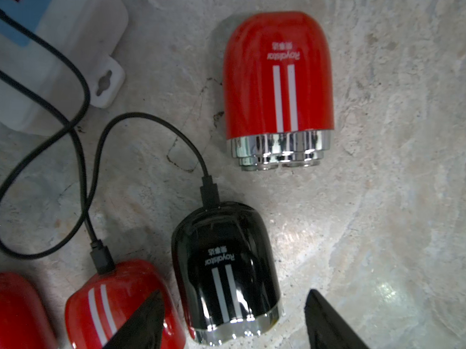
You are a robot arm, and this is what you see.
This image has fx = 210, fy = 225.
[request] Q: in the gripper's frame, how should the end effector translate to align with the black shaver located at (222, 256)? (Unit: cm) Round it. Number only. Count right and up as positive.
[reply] -1, 1
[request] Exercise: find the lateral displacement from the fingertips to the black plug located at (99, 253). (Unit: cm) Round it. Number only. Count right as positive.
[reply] -8
